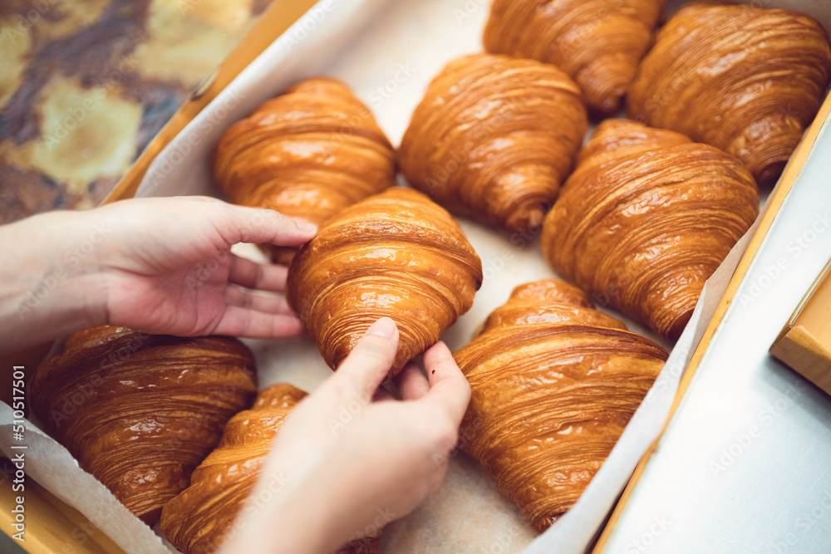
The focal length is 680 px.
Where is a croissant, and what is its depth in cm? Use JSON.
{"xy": [551, 394], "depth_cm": 29.3}
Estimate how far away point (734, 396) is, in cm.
30.0
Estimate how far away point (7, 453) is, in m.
0.30
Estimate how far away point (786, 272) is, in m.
0.32
